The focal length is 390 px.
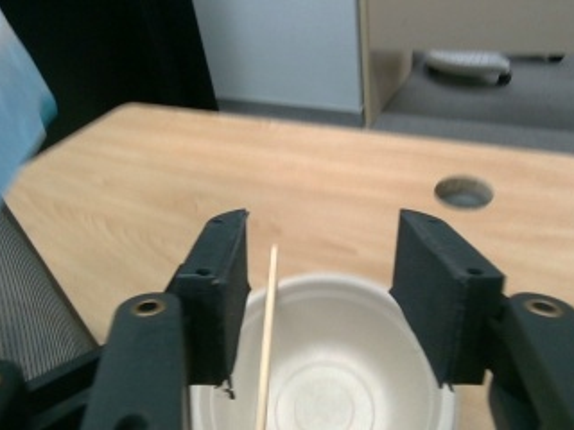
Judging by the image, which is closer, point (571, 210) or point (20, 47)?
point (20, 47)

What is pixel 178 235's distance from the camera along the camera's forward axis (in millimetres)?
377

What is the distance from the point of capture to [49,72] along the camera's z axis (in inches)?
53.10

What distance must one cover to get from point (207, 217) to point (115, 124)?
0.326m

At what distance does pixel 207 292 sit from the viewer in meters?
0.071

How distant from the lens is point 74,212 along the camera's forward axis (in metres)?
0.439

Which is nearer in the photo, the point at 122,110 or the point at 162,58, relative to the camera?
the point at 122,110

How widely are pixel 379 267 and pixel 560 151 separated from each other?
136.5cm

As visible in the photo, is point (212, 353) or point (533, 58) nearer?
point (212, 353)

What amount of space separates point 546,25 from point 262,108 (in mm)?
1139

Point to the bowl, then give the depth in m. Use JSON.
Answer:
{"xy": [341, 377], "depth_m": 0.243}

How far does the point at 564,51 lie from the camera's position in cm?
116.0

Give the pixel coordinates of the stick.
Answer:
(268, 341)

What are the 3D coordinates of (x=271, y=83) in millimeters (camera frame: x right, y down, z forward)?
(-69, -598, 1764)

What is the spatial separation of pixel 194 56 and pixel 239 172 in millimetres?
1325

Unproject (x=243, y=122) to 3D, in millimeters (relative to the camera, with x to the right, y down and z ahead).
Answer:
(-61, -128, 541)

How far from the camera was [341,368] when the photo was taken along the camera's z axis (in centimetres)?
24.6

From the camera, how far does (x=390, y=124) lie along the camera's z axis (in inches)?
65.19

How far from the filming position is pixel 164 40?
153.3cm
